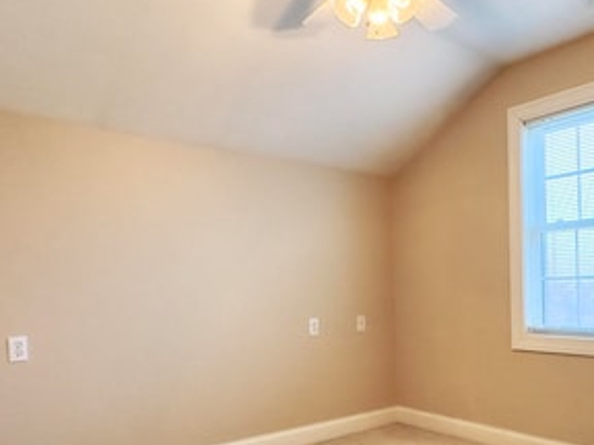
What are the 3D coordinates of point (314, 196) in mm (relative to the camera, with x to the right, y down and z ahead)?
(159, -167, 4053)

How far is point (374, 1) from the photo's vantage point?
2179 mm

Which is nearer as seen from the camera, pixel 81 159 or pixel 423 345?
pixel 81 159

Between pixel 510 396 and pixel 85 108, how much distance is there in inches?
116

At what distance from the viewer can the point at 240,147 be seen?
375 cm

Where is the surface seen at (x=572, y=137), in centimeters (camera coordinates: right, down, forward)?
(167, -52, 318)

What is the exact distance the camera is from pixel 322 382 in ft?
12.8

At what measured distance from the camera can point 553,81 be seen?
10.6 feet

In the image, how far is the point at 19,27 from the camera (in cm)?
280

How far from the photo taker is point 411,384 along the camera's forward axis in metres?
4.11

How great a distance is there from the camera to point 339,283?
4094 millimetres

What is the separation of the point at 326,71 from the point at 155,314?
5.61 feet

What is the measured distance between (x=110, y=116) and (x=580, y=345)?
2.89 metres

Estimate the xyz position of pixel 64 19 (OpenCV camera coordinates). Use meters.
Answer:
(-0.95, -0.86, 2.79)

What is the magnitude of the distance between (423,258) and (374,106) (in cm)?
119

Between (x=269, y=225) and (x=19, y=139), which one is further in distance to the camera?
(x=269, y=225)

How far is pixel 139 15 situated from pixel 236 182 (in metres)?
1.20

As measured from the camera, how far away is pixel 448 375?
3795 millimetres

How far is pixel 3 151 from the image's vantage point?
123 inches

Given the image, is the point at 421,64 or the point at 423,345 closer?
the point at 421,64

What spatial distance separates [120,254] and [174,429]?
1054mm
